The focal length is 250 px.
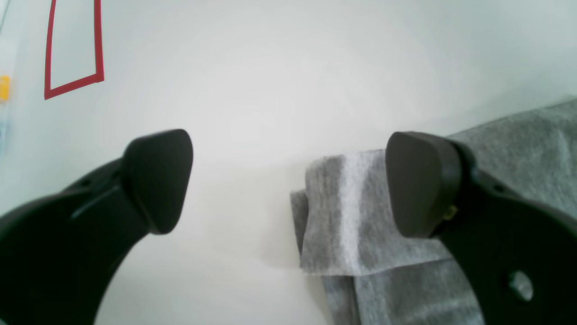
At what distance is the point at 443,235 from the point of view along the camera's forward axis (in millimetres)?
74

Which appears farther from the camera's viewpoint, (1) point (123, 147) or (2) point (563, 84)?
(1) point (123, 147)

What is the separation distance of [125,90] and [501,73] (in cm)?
32.5

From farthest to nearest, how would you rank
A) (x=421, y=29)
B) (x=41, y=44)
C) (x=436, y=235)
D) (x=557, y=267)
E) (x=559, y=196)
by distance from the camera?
(x=41, y=44) > (x=421, y=29) > (x=559, y=196) > (x=436, y=235) > (x=557, y=267)

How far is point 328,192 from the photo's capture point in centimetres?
16.1

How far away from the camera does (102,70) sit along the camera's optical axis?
24.9 centimetres

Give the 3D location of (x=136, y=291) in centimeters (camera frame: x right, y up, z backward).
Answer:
(-13.9, -11.1, -21.5)

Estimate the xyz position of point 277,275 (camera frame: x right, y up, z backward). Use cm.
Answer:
(-1.2, -8.7, -19.5)

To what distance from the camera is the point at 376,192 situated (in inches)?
6.83

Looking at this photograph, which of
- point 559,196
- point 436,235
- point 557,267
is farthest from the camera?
point 559,196

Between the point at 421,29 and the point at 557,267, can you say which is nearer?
the point at 557,267

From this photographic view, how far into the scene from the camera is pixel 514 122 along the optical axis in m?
0.165

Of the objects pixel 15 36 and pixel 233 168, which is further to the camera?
pixel 15 36

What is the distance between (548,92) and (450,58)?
0.071 meters

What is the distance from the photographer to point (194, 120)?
22.2 cm

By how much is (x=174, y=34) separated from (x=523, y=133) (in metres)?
0.298

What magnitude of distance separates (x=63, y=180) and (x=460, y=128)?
365mm

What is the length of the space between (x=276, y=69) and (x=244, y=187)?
104 millimetres

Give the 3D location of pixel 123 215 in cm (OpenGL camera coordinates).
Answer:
(-4.6, -1.3, -6.6)

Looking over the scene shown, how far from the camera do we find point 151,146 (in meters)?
0.076

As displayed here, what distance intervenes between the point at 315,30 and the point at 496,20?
0.137 m

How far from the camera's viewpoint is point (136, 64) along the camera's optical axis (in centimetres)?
24.1

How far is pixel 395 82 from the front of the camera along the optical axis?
0.623 feet
